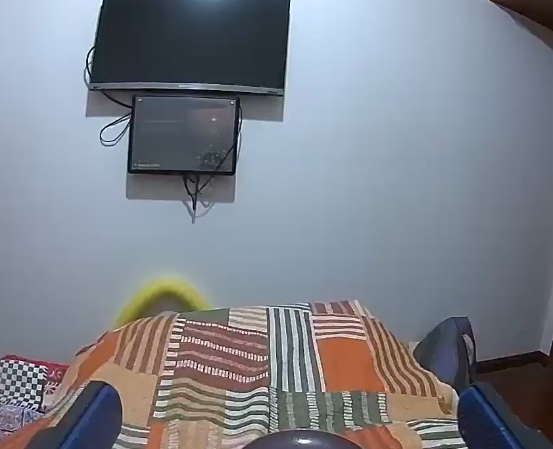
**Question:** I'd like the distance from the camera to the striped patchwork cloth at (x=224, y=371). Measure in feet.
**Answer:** Estimated at 2.2 ft.

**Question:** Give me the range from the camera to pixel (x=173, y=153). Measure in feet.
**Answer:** Somewhere near 4.5 ft.

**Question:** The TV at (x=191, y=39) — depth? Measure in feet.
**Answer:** 4.4 ft, roughly.

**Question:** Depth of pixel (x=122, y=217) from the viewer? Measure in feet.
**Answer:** About 4.7 ft from the camera.

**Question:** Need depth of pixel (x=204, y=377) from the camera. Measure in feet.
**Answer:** Estimated at 2.1 ft.

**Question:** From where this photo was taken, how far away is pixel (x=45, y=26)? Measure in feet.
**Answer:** Close to 4.2 ft.

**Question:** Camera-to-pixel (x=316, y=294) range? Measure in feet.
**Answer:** Looks like 5.4 ft.

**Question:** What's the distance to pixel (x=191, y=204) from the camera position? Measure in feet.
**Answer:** I'd estimate 4.9 ft.

